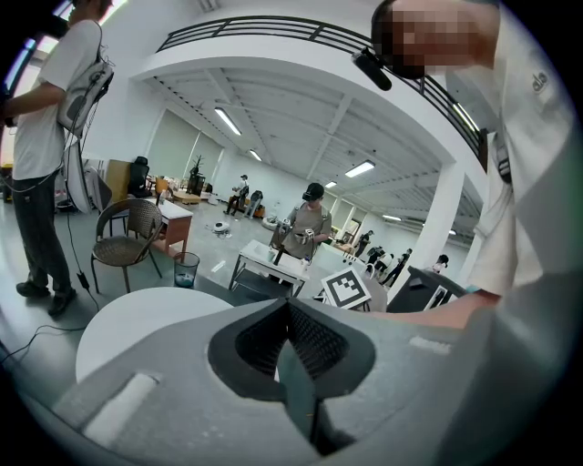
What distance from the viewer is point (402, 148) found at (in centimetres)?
161.8

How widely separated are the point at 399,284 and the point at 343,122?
237.7cm

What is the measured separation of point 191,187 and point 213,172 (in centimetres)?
145.0

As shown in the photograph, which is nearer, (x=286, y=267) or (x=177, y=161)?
(x=286, y=267)

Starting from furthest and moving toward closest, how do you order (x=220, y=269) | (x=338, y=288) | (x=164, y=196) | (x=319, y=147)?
(x=319, y=147) > (x=220, y=269) > (x=164, y=196) > (x=338, y=288)

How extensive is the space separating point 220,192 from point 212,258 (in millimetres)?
3834

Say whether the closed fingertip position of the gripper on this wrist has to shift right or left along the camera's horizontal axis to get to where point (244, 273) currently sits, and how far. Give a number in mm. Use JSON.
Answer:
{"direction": "left", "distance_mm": 519}

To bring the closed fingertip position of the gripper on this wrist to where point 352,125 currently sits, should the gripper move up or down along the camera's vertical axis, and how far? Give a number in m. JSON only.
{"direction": "up", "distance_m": 1.690}

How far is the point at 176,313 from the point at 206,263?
1893 mm

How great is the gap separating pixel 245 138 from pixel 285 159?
1.590m

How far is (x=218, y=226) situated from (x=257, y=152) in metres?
3.196

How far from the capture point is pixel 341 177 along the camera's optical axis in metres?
4.106

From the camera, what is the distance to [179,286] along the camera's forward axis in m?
1.027

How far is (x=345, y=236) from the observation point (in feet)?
15.481

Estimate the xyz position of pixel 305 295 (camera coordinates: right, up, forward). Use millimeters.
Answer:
(291, -1161, 2268)

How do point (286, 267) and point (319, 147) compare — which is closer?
point (286, 267)

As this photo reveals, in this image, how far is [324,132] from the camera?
79.72 inches

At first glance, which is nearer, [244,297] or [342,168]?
[244,297]

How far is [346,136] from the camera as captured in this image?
6.860 ft

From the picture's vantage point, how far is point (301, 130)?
251.7cm

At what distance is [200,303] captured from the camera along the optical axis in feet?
1.283

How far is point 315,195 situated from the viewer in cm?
130.1

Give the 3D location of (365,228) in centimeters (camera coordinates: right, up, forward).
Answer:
(279.4, 2.6, 461.9)

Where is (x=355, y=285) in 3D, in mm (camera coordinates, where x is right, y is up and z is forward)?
(111, -93, 206)

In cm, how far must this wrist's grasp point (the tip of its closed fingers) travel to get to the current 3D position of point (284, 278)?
122.6

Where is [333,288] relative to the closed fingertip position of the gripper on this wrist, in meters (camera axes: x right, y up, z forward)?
(0.067, -0.045, 0.104)

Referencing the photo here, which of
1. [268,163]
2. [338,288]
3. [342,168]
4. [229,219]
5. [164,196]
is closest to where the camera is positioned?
[338,288]
